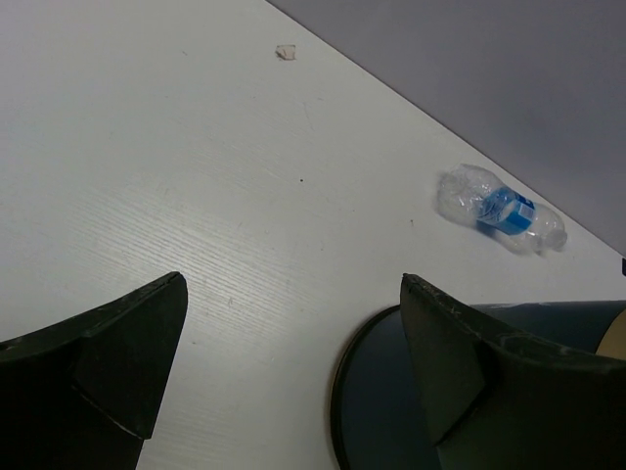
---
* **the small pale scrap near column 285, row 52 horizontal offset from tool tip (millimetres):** 21 left
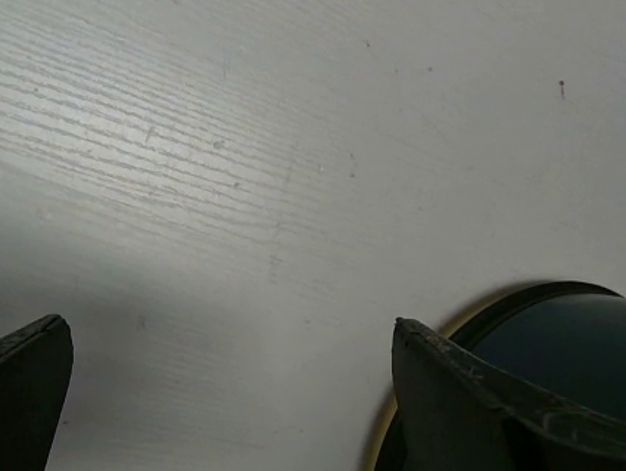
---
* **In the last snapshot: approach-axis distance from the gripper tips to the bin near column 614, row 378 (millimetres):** 28
